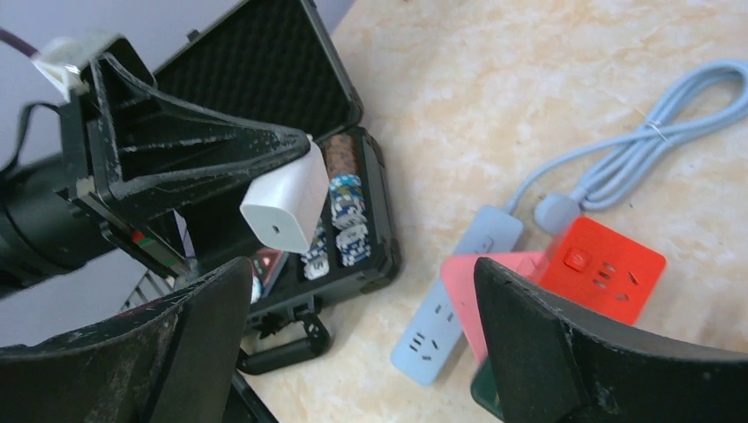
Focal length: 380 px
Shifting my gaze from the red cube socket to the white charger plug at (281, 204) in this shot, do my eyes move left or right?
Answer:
Left
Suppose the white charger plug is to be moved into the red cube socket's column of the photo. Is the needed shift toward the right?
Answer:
Yes
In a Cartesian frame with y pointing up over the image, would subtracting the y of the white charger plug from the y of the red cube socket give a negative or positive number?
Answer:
Negative
